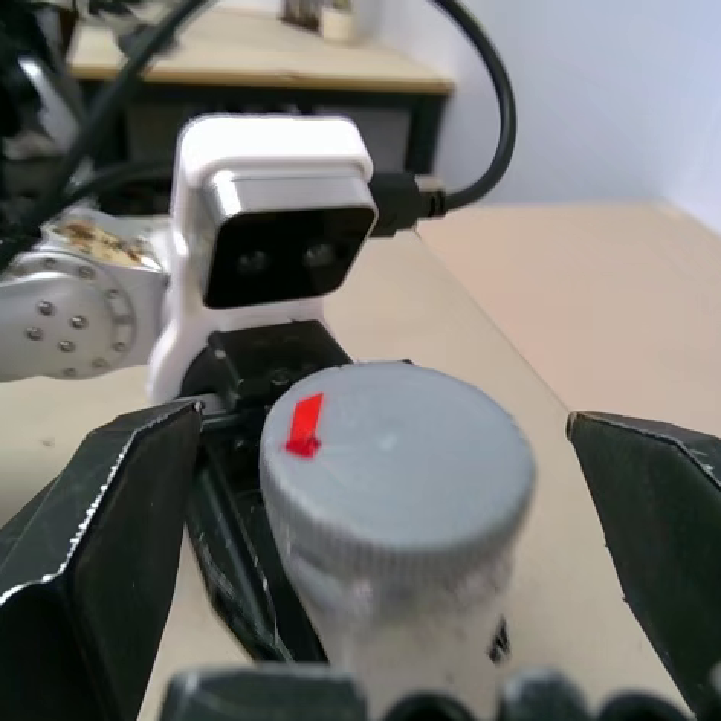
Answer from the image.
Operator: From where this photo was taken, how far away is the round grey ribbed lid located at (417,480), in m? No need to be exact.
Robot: 0.10 metres
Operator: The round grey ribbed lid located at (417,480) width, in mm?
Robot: 45 millimetres
